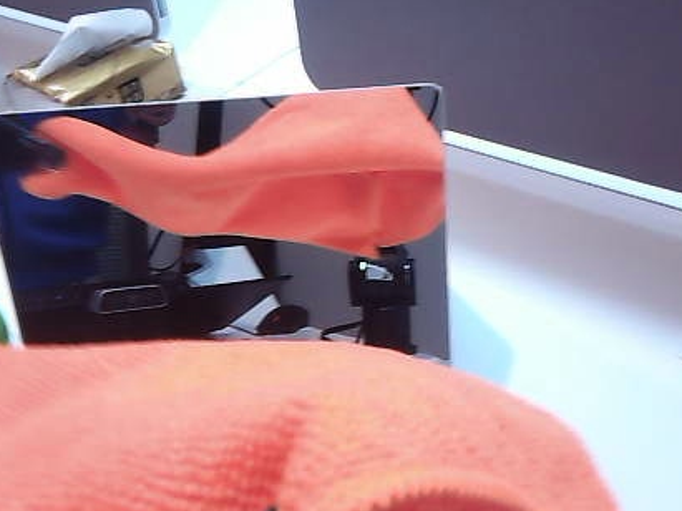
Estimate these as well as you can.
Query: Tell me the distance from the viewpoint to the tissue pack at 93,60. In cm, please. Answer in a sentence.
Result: In camera coordinates, the tissue pack at 93,60 has a depth of 72.8cm.
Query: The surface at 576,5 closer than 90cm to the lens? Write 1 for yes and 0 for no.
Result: 1
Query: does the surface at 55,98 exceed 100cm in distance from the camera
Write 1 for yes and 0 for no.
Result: 0
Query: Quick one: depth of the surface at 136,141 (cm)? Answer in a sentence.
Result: From the lens, the surface at 136,141 is about 31.5cm away.
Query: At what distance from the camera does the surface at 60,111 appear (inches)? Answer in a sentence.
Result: The camera is separated from the surface at 60,111 by 12.3in.
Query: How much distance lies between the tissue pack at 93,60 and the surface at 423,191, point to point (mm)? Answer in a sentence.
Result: The real-world distance between the tissue pack at 93,60 and the surface at 423,191 is approximately 519mm.
